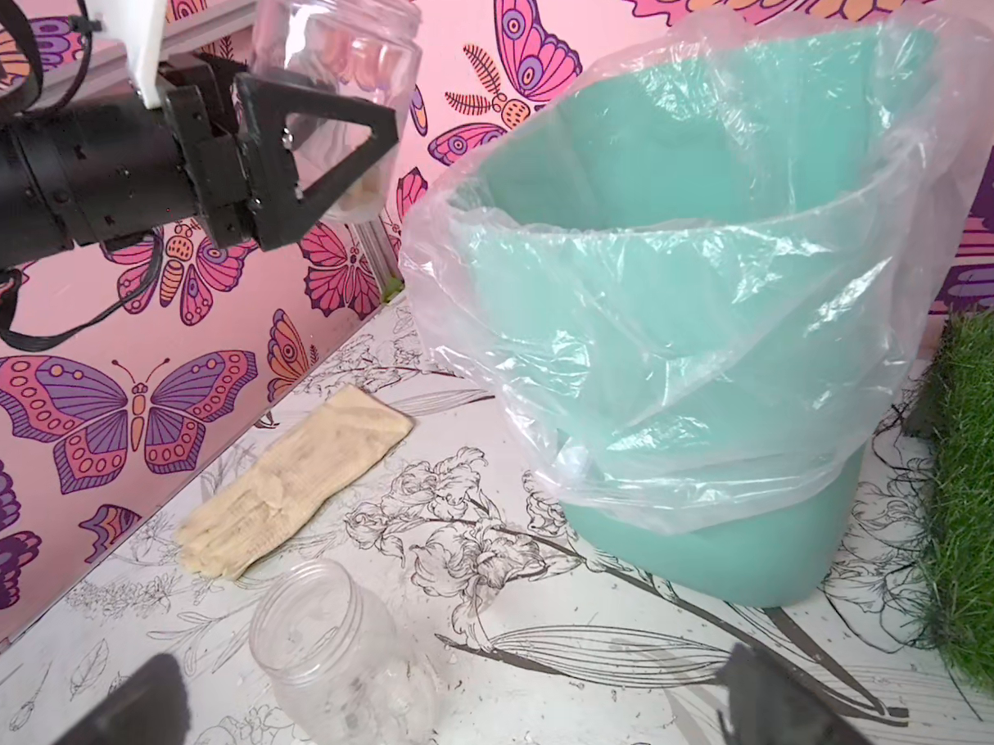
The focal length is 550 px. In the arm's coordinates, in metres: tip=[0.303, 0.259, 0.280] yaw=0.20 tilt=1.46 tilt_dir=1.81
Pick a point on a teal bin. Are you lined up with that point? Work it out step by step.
Teal bin: at (677, 265)
Where the gripper would land if lowered vertically: below the picture
Error right in the picture ≈ 0.081 m
Error up in the picture ≈ 0.143 m
Picture right, in the arm's axes = (cos(yaw), sin(yaw)) = (cos(0.20), sin(0.20)) = (0.980, 0.199)
Picture up, in the arm's axes = (-sin(yaw), cos(yaw)) = (-0.199, 0.980)
Move = error right × picture right + error up × picture up = 0.081 × (0.980, 0.199) + 0.143 × (-0.199, 0.980) = (0.051, 0.156) m
New position = tip + move = (0.303, 0.259) + (0.051, 0.156) = (0.354, 0.415) m
Distance to move = √(0.051² + 0.156²) = 0.164 m
Lined up (within 0.02 m)? 0.164 ≥ 0.02, so no
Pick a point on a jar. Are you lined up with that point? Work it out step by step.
Jar: at (355, 684)
Where the gripper would land if lowered vertically: below the picture
Error right in the picture ≈ -0.117 m
Error up in the picture ≈ 0.109 m
Picture right, in the arm's axes = (cos(yaw), sin(yaw)) = (cos(0.20), sin(0.20)) = (0.980, 0.199)
Picture up, in the arm's axes = (-sin(yaw), cos(yaw)) = (-0.199, 0.980)
Move = error right × picture right + error up × picture up = -0.117 × (0.980, 0.199) + 0.109 × (-0.199, 0.980) = (-0.136, 0.084) m
New position = tip + move = (0.303, 0.259) + (-0.136, 0.084) = (0.167, 0.343) m
Distance to move = √((-0.136)² + 0.084²) = 0.160 m
Lined up (within 0.02 m)? 0.160 ≥ 0.02, so no
